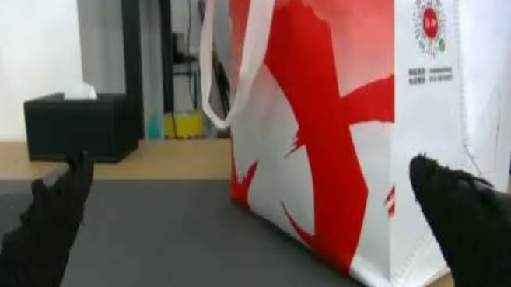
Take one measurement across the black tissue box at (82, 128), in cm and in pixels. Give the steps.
Real span ≈ 22.8 cm
Endpoints: (25, 127), (138, 129)
Span in pixels = sqrt((138 - 25)^2 + (129 - 127)^2) = 113 px
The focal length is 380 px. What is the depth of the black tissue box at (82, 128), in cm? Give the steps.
Depth = focal length * real span / span in pixels = 380 * 22.8 / 113 = 76.7 cm
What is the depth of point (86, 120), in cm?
74.5
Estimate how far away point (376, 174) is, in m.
0.34
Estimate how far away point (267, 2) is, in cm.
33.2
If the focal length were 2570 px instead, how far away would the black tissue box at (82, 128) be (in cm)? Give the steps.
Depth = focal length * real span / span in pixels = 2570 * 22.8 / 113 = 518.5 cm
